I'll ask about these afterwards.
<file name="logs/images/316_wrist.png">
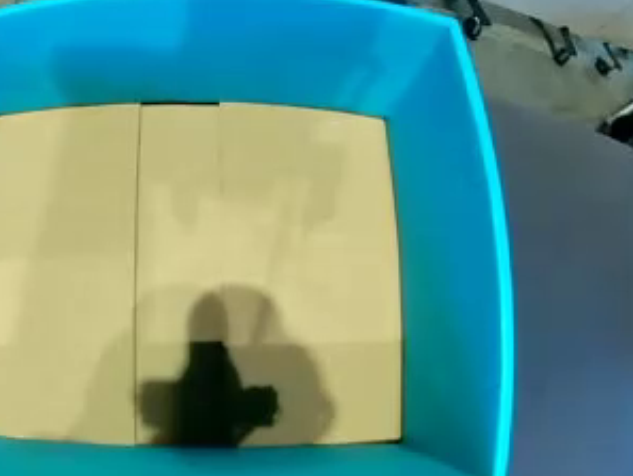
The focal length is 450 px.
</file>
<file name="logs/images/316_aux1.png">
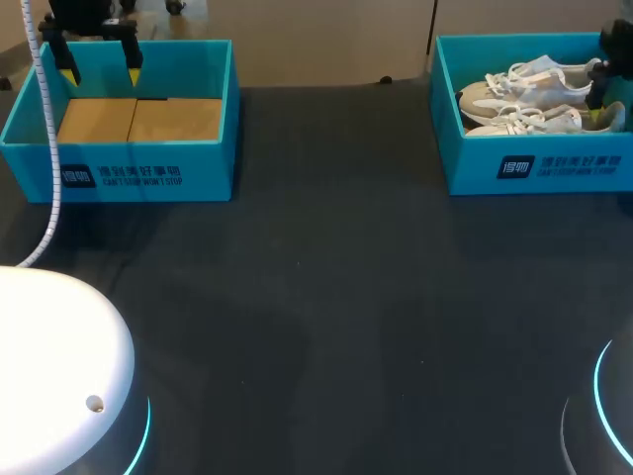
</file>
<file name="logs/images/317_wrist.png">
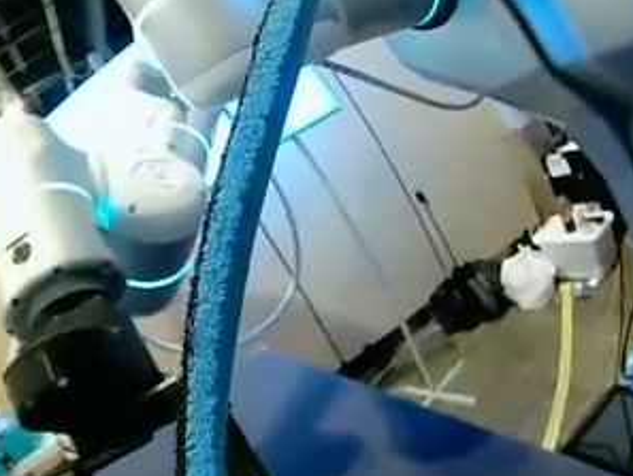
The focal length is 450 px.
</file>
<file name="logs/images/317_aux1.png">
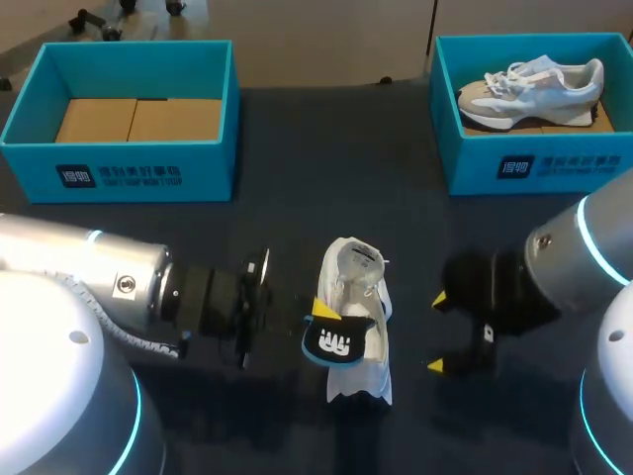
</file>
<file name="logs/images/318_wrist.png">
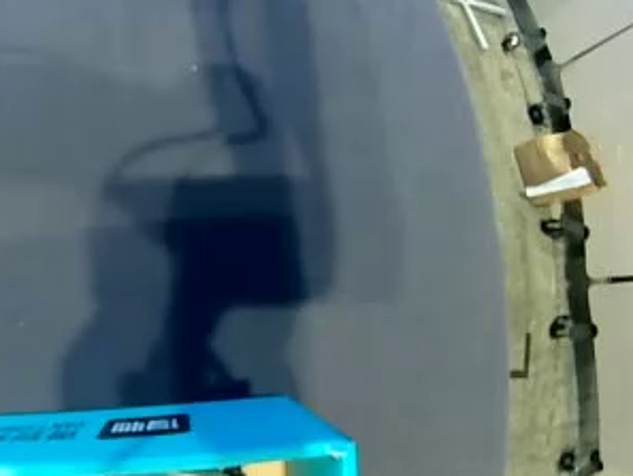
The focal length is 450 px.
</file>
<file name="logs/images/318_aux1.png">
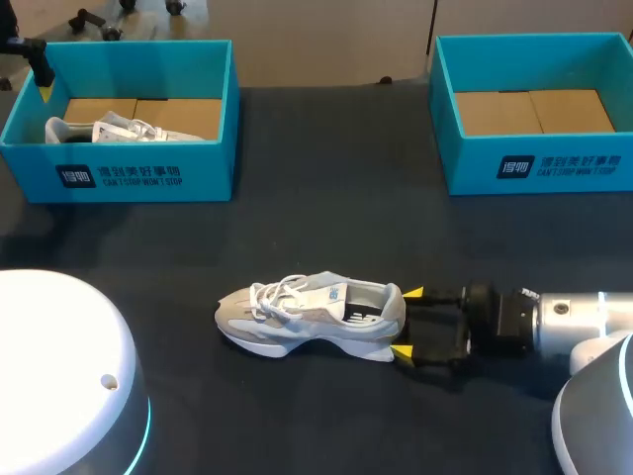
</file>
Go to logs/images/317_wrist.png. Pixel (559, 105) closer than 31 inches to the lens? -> yes
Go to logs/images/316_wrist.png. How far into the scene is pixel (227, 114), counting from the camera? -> About 14 inches from the camera.
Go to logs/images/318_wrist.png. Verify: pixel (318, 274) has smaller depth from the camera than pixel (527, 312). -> yes
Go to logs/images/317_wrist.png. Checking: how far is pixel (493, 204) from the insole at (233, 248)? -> About 110 inches.
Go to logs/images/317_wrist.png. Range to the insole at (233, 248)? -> The camera is 3 inches from the insole at (233, 248).
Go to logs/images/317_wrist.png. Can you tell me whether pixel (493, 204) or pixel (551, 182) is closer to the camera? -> Pixel (551, 182) is the nearer one.
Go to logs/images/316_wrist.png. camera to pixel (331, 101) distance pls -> The camera is 15 inches from pixel (331, 101).
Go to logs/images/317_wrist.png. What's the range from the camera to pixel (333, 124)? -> It's 93 inches away.
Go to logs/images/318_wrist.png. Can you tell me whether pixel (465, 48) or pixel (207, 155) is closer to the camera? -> Pixel (207, 155) is the nearer one.
